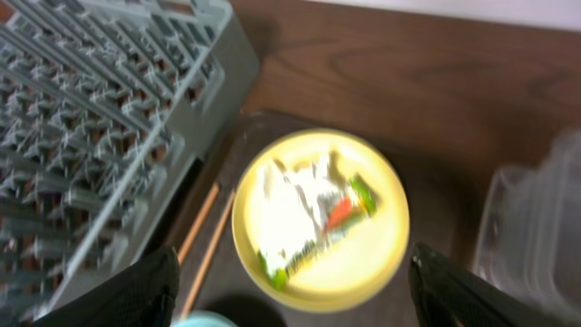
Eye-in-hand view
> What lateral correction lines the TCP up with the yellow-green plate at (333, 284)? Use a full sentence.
The left/right displacement of the yellow-green plate relative to the tool tip is 4.6 centimetres right.
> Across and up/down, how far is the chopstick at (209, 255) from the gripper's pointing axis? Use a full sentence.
To center the chopstick at (209, 255) on the tool axis, the gripper moves 9.0 centimetres left and 16.4 centimetres down.
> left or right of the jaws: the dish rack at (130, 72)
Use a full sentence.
Horizontally, the dish rack at (130, 72) is offset from the gripper to the left.
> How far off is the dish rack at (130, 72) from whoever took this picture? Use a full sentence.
The estimated depth of the dish rack at (130, 72) from the camera is 42.7 centimetres.
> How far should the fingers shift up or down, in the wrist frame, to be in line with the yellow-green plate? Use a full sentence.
To bring the jaws onto the yellow-green plate vertically in the wrist view, the gripper should travel 16.6 centimetres down.
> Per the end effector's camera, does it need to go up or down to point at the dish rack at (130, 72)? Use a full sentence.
Aiming the end effector at the dish rack at (130, 72) requires, in the camera image, a move up.
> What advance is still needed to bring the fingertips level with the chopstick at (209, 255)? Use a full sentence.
Along the tool axis, the chopstick at (209, 255) sits beyond the tool tip by 18.7 centimetres.
